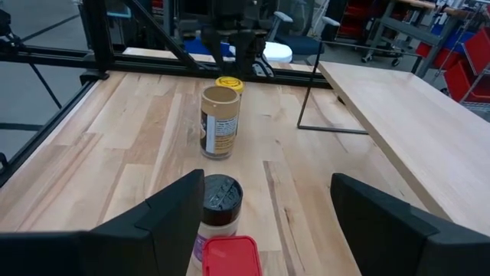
The move that takes the tool tip to the blue-lidded jar seen at (220, 202), in its own frame, is 3.3 centimeters to the left, 7.1 centimeters down and 8.7 centimeters forward.
For the tool tip to get to the red square tin seen at (227, 257), move it 2.6 centimeters to the left, 11.0 centimeters down and 6.5 centimeters forward.
